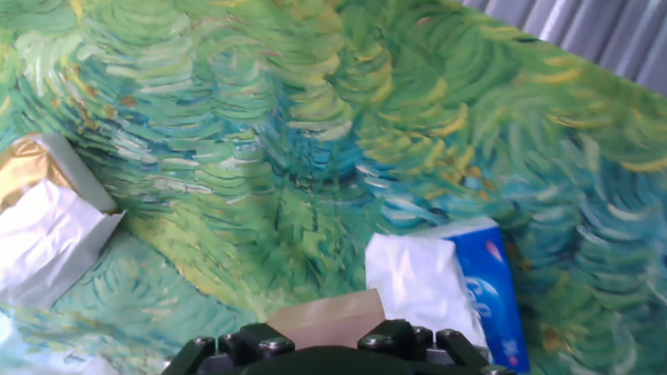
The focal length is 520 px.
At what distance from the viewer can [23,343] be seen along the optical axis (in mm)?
521

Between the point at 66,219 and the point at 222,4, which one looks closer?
the point at 66,219

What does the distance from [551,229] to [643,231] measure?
9.1 cm

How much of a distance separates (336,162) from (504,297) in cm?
19.9

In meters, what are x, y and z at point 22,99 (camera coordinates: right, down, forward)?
(-0.297, -0.085, 0.499)

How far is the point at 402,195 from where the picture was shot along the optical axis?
50.0 centimetres

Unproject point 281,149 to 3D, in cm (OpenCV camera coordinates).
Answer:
(-5.0, -3.7, 49.9)

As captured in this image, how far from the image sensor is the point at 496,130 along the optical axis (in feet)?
1.614

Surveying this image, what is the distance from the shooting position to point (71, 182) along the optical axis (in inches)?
17.97

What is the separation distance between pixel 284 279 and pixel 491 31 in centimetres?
30.7

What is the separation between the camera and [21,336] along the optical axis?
0.520 metres

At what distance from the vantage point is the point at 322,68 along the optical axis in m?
0.489

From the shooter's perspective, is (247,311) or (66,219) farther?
(247,311)

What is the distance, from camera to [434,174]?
0.497 metres

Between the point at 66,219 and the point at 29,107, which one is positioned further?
the point at 29,107

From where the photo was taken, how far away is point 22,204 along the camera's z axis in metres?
0.452

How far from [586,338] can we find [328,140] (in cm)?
32.6

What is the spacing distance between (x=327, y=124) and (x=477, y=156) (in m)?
0.146

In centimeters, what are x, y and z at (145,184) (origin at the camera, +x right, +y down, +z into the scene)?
(-18.2, -0.3, 50.4)

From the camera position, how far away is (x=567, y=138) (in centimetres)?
49.4

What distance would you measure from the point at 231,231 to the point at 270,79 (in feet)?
0.496
